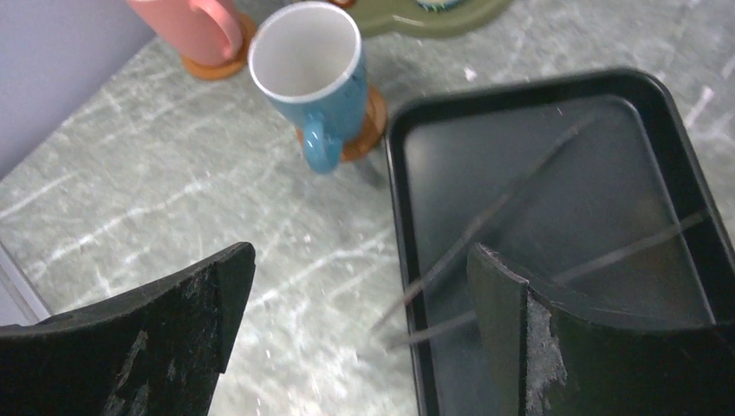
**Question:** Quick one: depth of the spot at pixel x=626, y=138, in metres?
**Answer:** about 0.326 m

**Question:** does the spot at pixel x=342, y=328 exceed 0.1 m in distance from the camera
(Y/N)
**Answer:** Y

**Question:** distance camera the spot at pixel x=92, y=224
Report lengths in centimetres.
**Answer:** about 37.4 cm

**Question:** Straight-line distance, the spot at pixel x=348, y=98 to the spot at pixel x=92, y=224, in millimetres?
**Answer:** about 301 mm

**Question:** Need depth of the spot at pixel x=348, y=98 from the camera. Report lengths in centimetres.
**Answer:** about 27.1 cm

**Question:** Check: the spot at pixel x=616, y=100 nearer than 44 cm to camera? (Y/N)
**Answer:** Y

